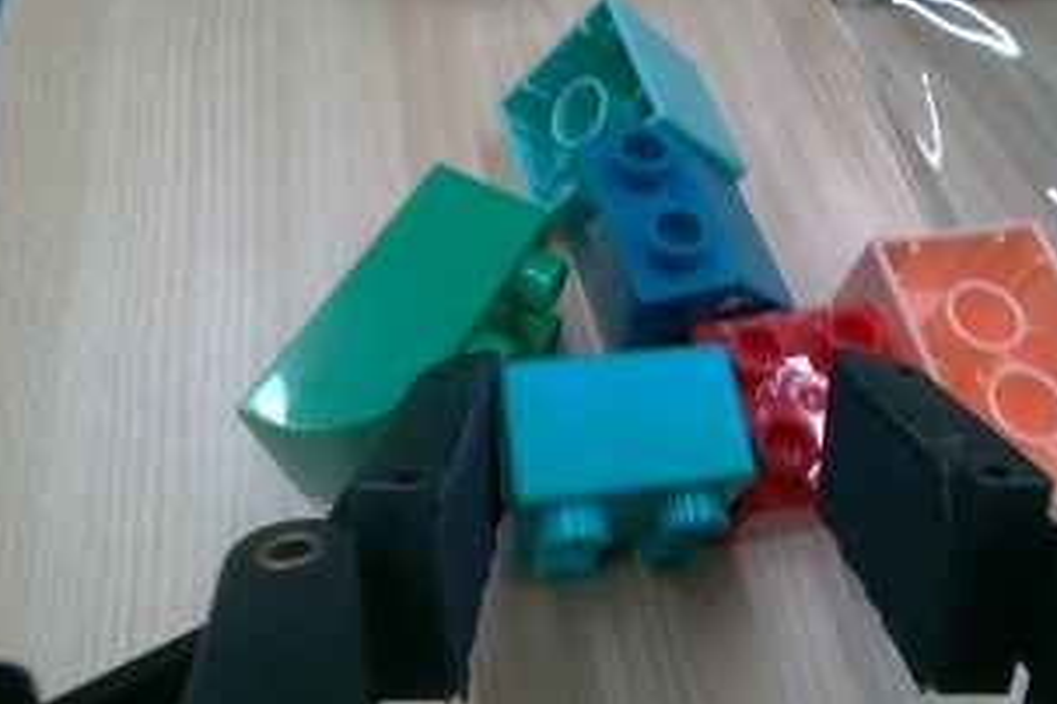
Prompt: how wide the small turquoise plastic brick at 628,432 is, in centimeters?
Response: approximately 3.1 centimeters

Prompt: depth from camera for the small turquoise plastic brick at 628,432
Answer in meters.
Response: approximately 0.099 meters

